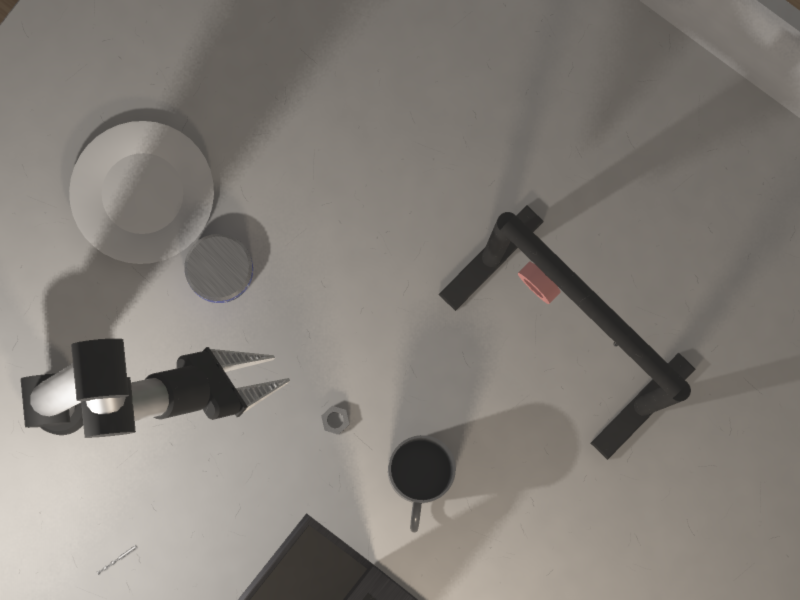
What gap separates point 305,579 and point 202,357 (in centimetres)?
34.8

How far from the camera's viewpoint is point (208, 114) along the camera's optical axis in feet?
9.214

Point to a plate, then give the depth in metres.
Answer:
[141, 192], 2.793 metres

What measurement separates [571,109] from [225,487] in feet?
2.137

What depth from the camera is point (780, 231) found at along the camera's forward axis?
2804 millimetres

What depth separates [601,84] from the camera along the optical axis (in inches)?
111.03

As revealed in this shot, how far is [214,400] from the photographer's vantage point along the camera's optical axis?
2412 mm

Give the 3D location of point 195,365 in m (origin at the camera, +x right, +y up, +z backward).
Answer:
(-0.226, -0.072, -2.430)

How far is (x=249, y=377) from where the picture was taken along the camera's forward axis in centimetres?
277.5

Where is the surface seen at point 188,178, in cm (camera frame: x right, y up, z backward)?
(-26.8, 15.4, -279.1)

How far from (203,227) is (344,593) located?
0.492m

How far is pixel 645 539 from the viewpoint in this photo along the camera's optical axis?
2.762 metres

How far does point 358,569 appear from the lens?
271.7 cm

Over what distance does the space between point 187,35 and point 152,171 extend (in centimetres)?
18.2

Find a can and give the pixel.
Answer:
[218,268]

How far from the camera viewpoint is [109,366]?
224.6 centimetres
